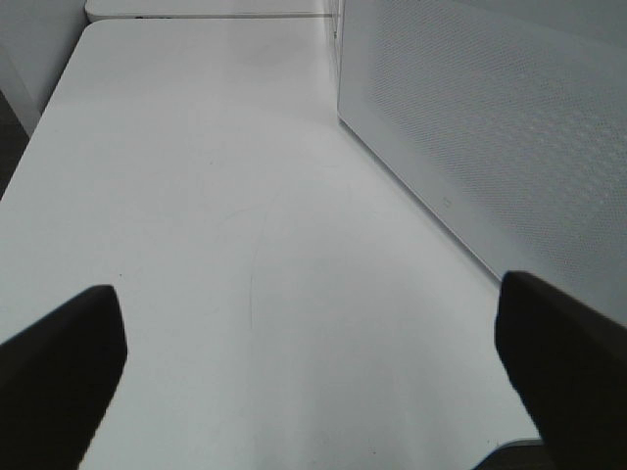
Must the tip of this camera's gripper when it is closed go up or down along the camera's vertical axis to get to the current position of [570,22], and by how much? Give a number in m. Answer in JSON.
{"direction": "up", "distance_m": 0.138}

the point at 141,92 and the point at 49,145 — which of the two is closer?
the point at 49,145

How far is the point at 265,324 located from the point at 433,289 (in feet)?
0.471

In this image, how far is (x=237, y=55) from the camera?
0.639m

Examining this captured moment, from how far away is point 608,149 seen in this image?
27.8cm

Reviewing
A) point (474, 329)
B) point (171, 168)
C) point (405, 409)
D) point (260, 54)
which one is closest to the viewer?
point (405, 409)

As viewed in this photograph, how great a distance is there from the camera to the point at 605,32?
254mm

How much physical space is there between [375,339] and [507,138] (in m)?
0.178

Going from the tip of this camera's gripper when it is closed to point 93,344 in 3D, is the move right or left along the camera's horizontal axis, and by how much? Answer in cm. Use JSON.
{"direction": "left", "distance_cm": 4.7}

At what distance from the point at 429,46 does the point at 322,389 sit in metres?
0.271

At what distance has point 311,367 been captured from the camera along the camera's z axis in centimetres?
36.2

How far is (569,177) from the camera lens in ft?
1.013

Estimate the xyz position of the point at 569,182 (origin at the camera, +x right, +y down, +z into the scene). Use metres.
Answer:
(0.164, -0.020, 0.310)

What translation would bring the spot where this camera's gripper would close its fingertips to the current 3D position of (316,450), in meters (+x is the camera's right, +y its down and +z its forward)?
(0.004, 0.127, 0.204)

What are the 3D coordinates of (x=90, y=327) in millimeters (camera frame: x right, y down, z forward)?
(-47, 24, 103)

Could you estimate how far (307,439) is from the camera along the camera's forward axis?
33.0 cm

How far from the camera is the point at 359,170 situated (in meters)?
0.499

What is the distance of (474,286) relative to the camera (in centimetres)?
40.9

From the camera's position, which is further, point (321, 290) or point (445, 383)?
point (321, 290)

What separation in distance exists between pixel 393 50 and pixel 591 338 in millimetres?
367

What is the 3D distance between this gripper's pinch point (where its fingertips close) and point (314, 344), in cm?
26.3

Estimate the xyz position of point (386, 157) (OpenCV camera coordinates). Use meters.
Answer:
(0.076, -0.058, 0.493)

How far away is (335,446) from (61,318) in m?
0.275

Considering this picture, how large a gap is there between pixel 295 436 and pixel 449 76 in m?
0.283

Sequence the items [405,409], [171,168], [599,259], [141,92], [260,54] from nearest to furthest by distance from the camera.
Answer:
[599,259], [405,409], [171,168], [141,92], [260,54]

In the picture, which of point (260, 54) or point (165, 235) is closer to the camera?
point (165, 235)

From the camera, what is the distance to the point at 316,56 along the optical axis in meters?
0.639
